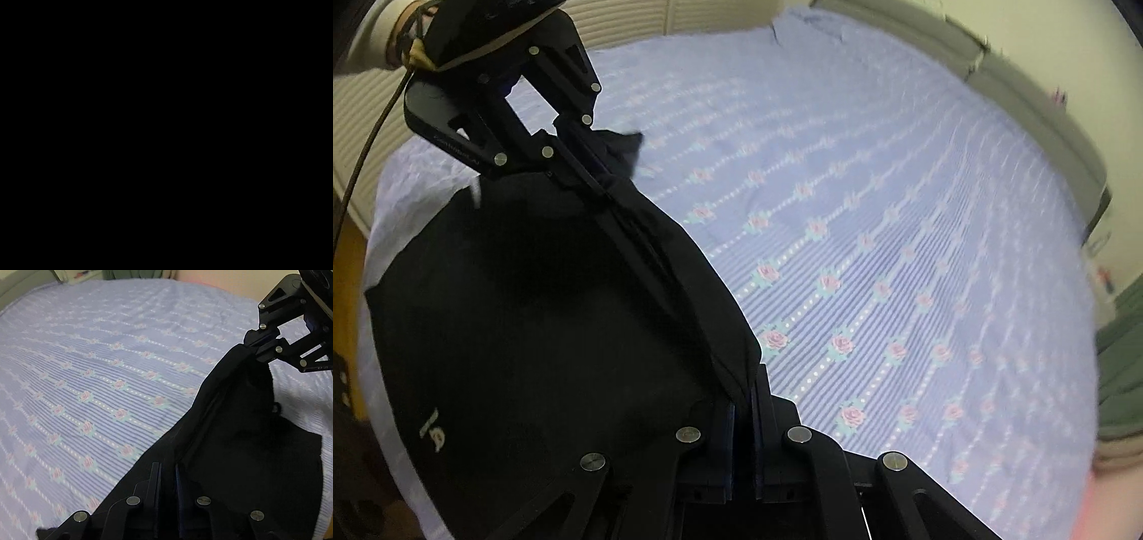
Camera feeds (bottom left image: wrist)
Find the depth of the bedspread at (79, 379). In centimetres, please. 33.1 centimetres
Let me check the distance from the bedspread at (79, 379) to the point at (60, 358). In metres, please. 0.124 metres
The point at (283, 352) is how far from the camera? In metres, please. 0.147 metres
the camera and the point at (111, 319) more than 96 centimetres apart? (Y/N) N
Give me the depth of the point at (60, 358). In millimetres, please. 378 millimetres
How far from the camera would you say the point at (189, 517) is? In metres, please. 0.060 metres
